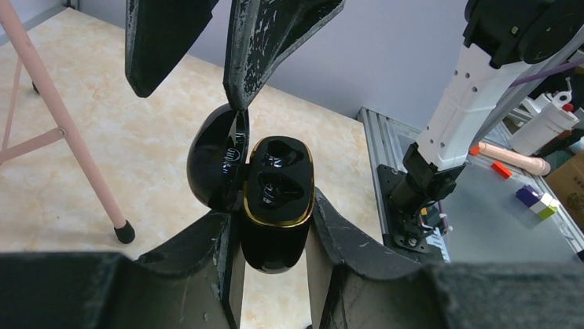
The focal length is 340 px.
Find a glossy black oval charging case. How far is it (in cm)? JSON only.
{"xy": [274, 182], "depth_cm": 11.2}
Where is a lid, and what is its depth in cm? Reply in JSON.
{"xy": [218, 147], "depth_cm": 10.6}
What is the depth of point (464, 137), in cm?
47.8
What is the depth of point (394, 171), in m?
0.714
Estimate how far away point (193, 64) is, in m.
0.739
